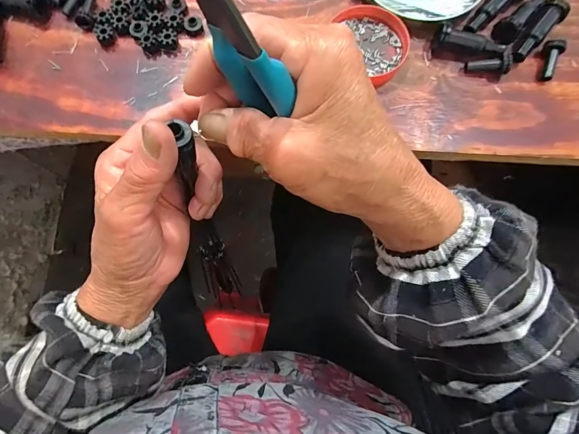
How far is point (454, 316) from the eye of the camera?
7.22 inches

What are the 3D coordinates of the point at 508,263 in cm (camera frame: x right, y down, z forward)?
(10.6, 2.3, 17.9)

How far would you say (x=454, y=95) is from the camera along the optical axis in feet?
1.162

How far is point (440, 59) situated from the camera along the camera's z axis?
0.363 meters

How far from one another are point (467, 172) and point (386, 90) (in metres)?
0.971

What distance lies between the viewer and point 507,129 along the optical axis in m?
0.348

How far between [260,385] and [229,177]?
83.7cm

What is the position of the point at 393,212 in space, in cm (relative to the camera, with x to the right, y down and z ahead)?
(5.0, -0.2, 17.3)

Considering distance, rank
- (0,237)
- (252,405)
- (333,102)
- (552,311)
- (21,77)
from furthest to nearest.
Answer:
1. (0,237)
2. (21,77)
3. (252,405)
4. (552,311)
5. (333,102)

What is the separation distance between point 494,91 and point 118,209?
0.362 meters

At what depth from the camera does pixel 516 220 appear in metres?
0.186

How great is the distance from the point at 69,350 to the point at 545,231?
136.2 cm

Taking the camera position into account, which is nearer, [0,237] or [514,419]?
[514,419]

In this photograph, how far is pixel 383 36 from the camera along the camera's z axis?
36.1cm

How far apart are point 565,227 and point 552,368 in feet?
3.789

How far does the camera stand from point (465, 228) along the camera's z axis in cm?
18.3

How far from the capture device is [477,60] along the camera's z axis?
355 millimetres

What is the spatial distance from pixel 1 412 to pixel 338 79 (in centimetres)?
27.7

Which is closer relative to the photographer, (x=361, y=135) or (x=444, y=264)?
(x=361, y=135)

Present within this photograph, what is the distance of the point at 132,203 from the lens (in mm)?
178

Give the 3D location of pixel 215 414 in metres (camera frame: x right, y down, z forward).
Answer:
(-0.047, 0.123, 0.213)

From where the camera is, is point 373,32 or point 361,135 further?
point 373,32

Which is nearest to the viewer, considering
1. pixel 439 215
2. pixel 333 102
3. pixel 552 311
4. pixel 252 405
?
pixel 333 102
